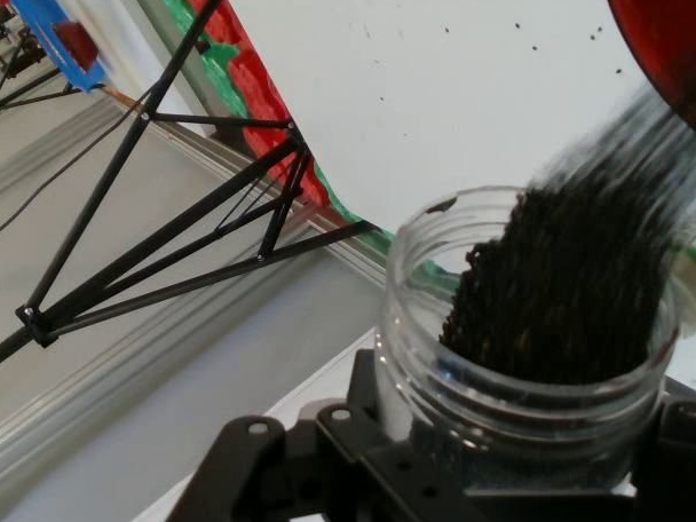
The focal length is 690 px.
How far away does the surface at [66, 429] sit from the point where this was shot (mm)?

1087 mm.

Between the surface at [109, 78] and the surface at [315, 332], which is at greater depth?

The surface at [109, 78].

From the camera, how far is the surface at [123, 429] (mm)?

1057 mm.

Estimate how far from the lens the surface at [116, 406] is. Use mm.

1101 mm.

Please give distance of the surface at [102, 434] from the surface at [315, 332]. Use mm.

363 mm.

